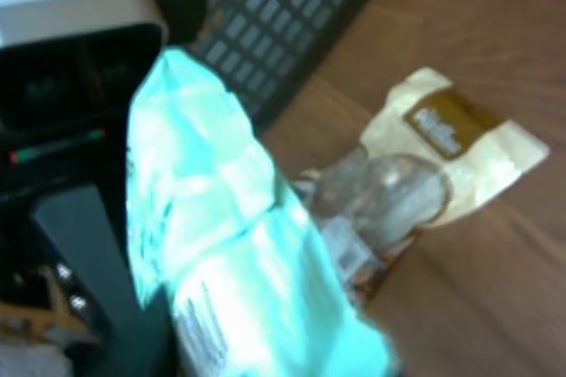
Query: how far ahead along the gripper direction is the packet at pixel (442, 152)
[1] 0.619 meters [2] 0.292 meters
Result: 2
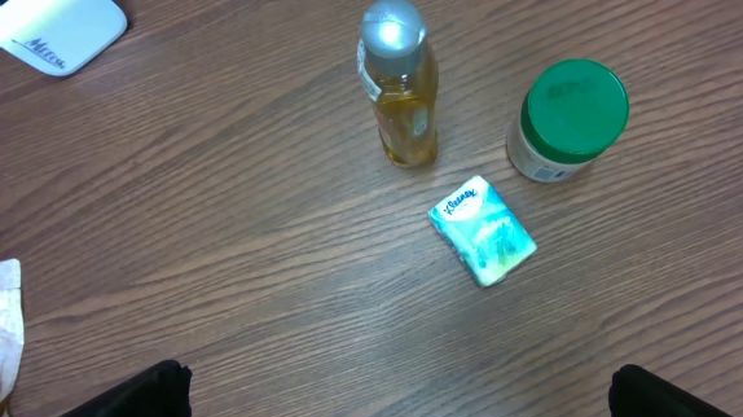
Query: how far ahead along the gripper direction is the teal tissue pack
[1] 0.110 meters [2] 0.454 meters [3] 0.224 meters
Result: 3
